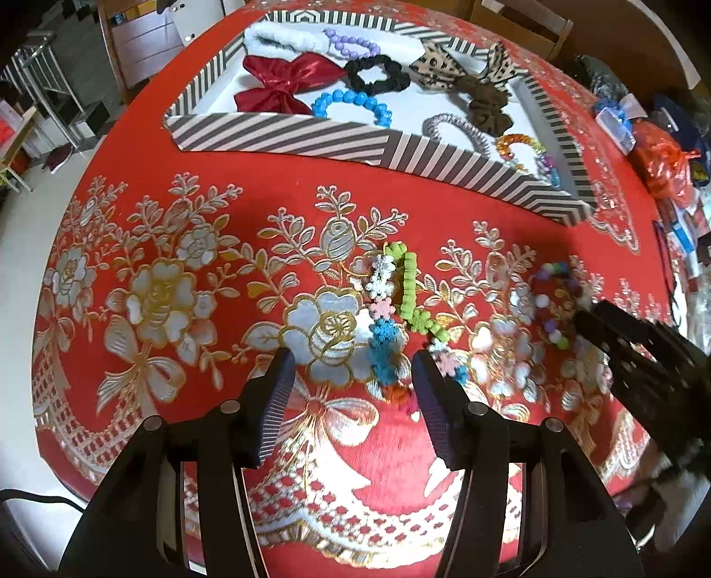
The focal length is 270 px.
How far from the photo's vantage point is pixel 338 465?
0.120 m

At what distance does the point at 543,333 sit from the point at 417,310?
0.331 feet

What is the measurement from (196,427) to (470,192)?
0.669 feet

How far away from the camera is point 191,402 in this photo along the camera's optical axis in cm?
11.8

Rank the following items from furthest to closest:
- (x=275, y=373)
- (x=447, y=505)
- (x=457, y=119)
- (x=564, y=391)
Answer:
1. (x=457, y=119)
2. (x=564, y=391)
3. (x=447, y=505)
4. (x=275, y=373)

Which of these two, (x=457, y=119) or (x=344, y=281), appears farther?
(x=457, y=119)

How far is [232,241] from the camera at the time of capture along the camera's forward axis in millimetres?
143

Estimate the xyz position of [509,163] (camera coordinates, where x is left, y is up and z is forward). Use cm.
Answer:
(-13.3, 10.7, 18.6)

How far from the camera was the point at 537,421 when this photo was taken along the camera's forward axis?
5.43 inches

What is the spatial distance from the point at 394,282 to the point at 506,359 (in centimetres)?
8.6

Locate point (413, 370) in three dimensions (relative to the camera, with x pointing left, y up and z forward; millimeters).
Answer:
(-27, -35, 116)

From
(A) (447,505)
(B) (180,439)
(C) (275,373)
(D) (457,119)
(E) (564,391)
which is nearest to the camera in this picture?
(B) (180,439)

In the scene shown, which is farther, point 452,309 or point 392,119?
point 392,119

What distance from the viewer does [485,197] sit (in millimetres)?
174

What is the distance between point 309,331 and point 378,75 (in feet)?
0.771

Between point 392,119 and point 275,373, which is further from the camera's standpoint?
point 392,119

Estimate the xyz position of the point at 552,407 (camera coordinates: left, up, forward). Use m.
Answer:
(-0.140, -0.081, 0.142)

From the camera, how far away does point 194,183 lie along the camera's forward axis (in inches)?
5.91

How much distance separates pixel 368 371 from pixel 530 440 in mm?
87

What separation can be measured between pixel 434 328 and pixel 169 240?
0.162 m

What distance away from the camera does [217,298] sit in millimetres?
134

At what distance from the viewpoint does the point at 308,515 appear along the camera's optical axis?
110 mm

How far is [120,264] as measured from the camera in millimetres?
130
